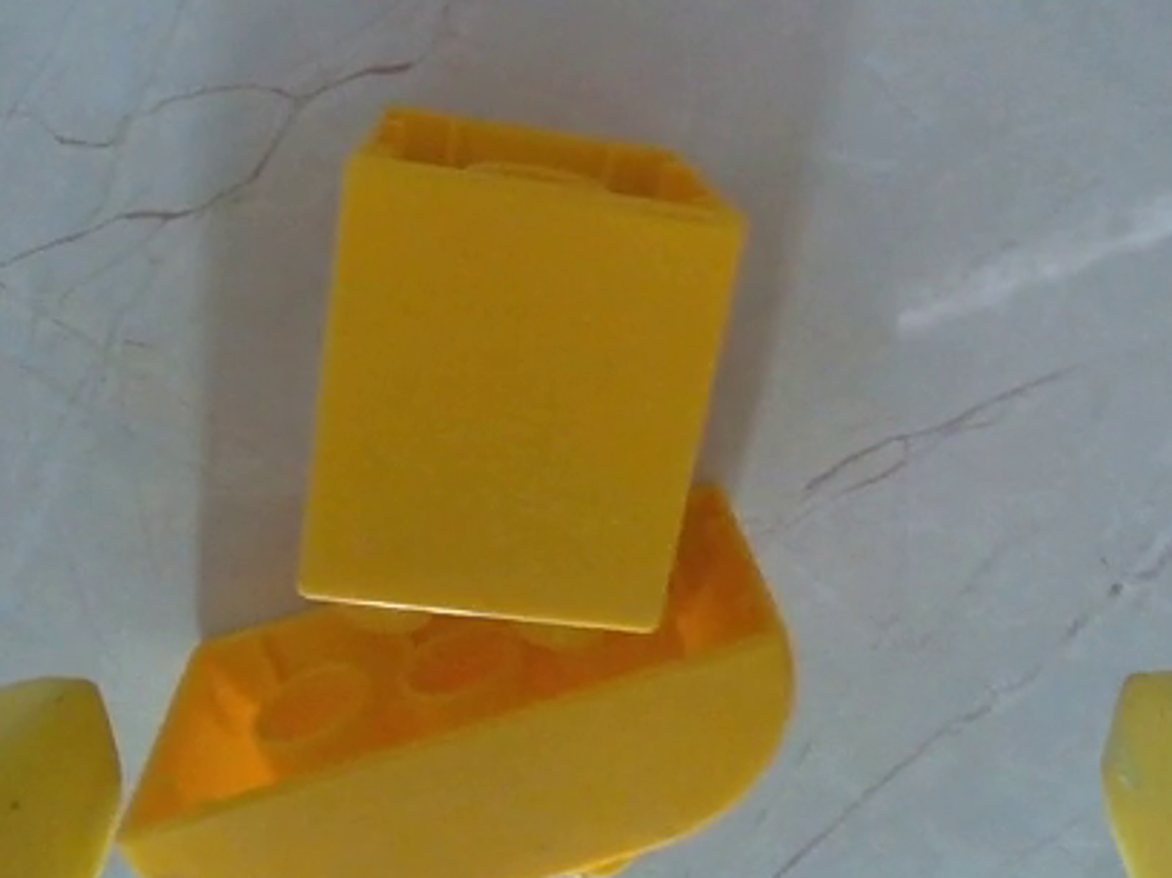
How wide should I open the fingers to get around the smooth-faced yellow brick at (522, 369)?
0.031m
What's the physical length of the smooth-faced yellow brick at (522, 369)?
0.048m
What distance separates the smooth-faced yellow brick at (522, 369) from the camera?
0.091m
